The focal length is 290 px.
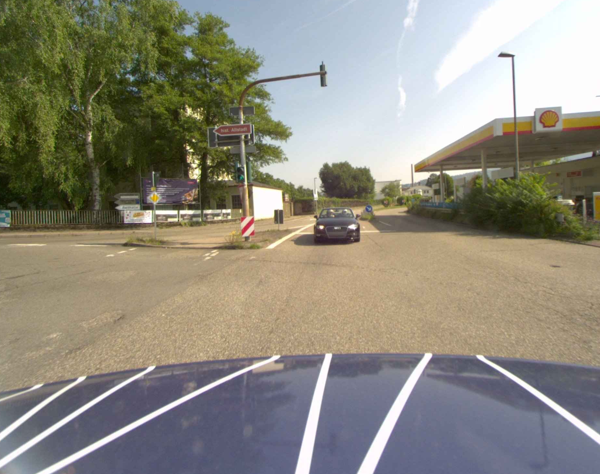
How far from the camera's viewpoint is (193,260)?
9.57 meters

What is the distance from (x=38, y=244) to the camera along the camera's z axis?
13714 millimetres

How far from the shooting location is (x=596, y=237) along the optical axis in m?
8.69

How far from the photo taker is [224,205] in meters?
28.5

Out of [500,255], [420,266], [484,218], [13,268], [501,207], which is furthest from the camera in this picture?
[484,218]

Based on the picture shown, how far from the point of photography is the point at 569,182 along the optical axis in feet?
73.4

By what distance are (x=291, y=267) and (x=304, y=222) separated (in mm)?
18554

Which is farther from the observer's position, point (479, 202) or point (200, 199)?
point (200, 199)

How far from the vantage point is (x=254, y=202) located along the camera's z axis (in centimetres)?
2783

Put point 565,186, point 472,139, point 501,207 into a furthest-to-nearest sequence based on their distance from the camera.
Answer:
point 565,186 > point 472,139 > point 501,207

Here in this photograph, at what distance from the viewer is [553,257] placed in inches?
309

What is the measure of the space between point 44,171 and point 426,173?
31383mm

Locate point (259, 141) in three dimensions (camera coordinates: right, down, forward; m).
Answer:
(-3.24, -8.13, 24.61)

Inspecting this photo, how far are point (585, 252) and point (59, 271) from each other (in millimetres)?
14929

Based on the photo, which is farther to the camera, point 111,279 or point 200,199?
point 200,199

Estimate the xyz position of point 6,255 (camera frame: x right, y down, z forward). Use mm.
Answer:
(-9561, 503, 10882)

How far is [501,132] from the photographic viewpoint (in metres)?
13.1

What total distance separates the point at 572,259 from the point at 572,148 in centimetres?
1676

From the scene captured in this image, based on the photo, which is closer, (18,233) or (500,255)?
(500,255)

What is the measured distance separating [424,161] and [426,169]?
3.06 feet

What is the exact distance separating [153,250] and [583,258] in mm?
13769

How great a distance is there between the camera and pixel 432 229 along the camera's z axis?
16825 mm

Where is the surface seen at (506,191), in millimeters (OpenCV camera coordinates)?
(9291, -2023, 12217)
